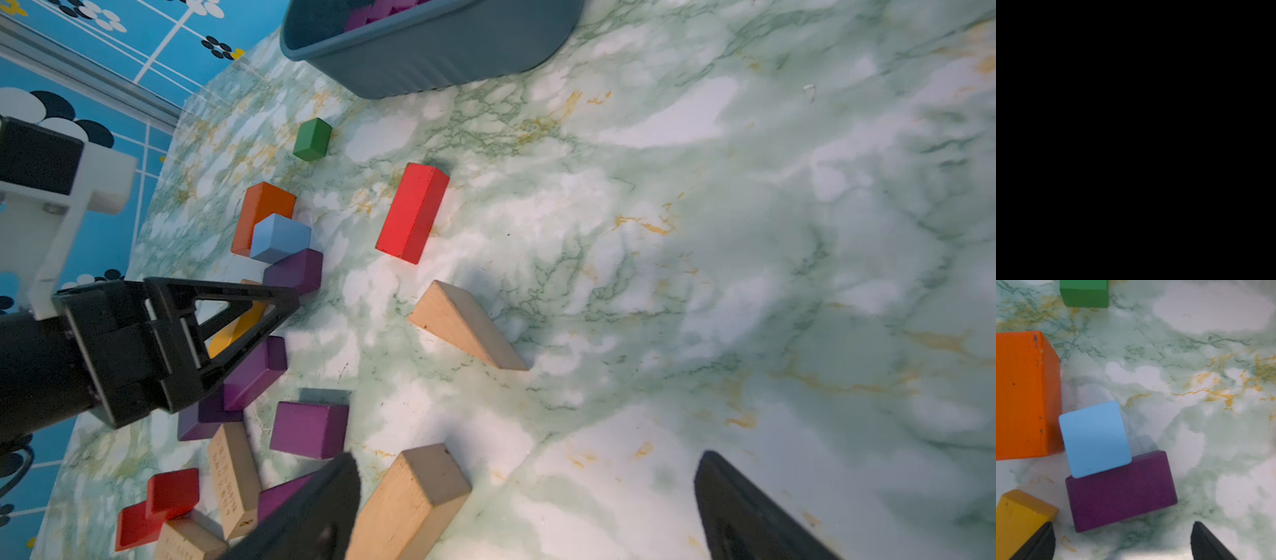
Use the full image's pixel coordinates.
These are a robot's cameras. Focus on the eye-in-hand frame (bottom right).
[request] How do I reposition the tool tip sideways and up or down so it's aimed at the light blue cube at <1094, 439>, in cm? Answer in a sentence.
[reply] For the TCP to aim directly at the light blue cube at <1094, 439>, the required in-plane correction is 1.2 cm left and 4.4 cm up.
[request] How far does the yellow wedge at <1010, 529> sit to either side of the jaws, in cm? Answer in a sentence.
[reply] Lining my fingers up with the yellow wedge at <1010, 529> takes a sideways move of 6.0 cm left.
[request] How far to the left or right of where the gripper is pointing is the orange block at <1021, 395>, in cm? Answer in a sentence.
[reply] The left/right gap between the gripper fingers and the orange block at <1021, 395> measures 4.8 cm left.
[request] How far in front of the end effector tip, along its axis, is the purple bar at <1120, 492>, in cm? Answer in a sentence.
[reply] For the fingertips to be even with the purple bar at <1120, 492>, the arm must advance 1.4 cm.
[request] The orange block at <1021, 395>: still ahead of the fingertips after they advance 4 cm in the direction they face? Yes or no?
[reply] no
